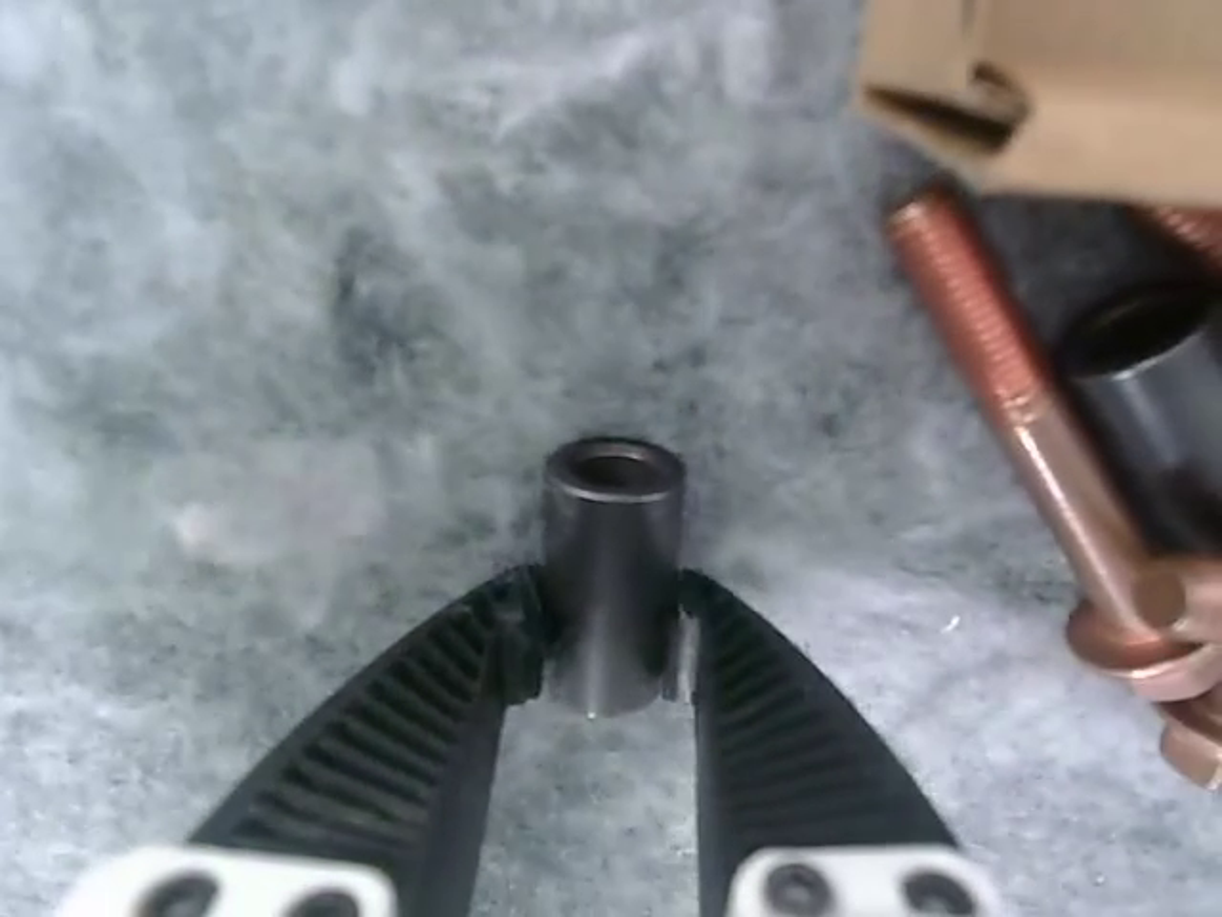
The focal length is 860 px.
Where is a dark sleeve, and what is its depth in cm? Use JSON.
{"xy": [611, 566], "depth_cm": 11.2}
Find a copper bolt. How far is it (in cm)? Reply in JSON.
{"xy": [1012, 430], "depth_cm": 11.0}
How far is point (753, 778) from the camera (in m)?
0.09
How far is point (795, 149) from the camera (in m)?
0.11
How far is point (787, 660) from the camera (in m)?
0.11
